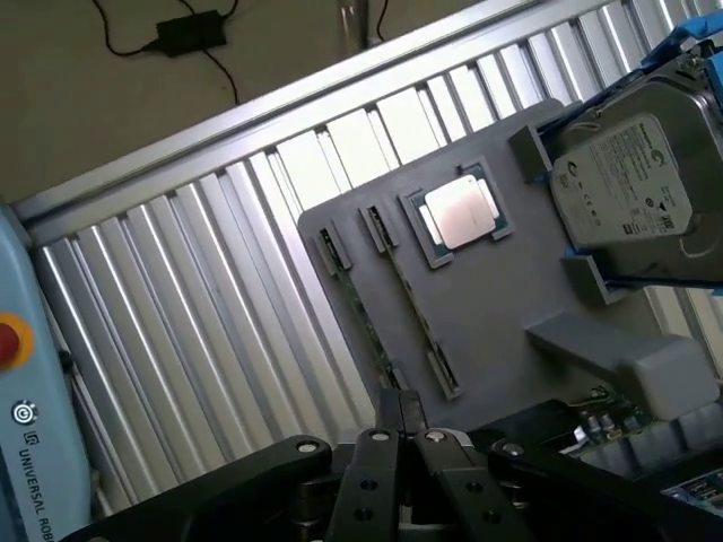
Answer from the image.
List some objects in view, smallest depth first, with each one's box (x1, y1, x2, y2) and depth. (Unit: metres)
silver CPU processor: [419, 175, 500, 250]; 0.304 m
gray plastic tray: [299, 100, 637, 430]; 0.320 m
black power adapter: [151, 10, 227, 58]; 1.175 m

